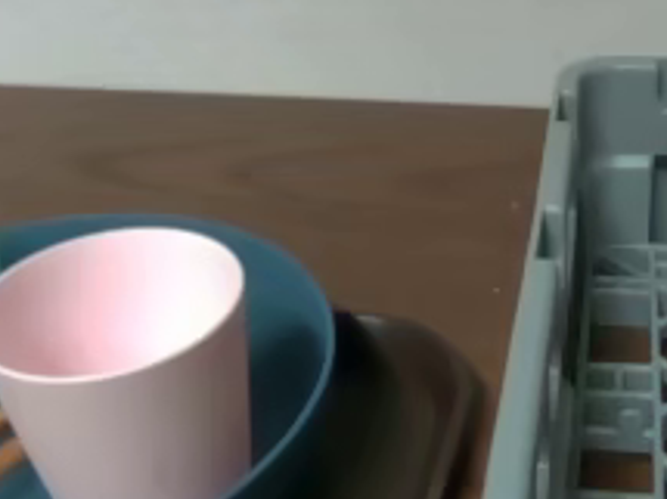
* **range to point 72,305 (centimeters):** 32.4
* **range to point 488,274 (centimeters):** 45.1
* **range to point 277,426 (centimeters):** 35.5
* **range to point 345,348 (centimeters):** 40.4
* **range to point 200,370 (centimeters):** 27.7
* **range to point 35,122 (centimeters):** 64.5
